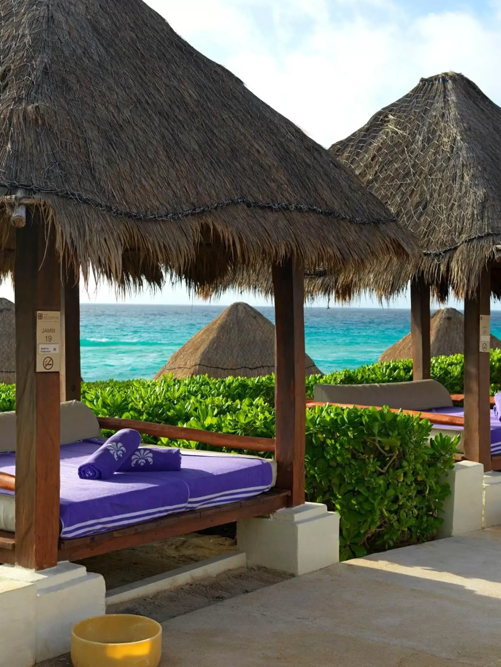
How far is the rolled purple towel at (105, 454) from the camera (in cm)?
432.8
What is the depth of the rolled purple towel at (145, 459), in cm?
450.8
